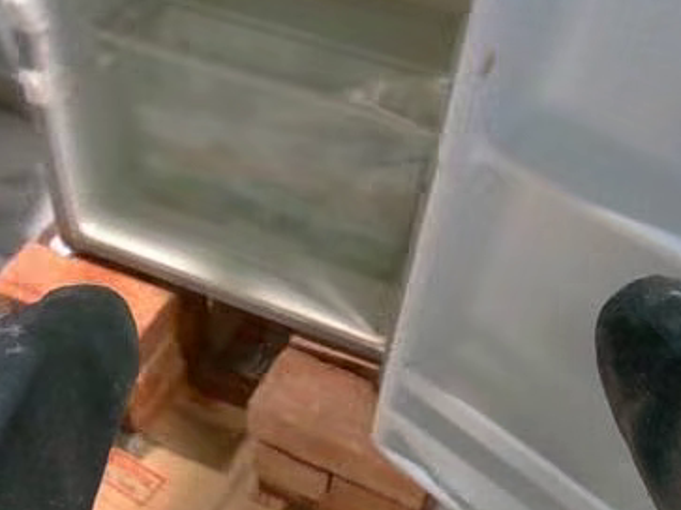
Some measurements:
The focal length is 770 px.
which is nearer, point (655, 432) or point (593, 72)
Point (655, 432).

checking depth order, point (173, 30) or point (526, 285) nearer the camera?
Point (526, 285), I think.

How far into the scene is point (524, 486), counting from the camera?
0.578 m.

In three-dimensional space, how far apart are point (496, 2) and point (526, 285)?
Roughly 0.180 m in a straight line.

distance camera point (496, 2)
About 0.376 m.

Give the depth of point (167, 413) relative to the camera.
Roughly 0.956 m from the viewpoint.

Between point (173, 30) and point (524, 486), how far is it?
About 0.603 m apart.

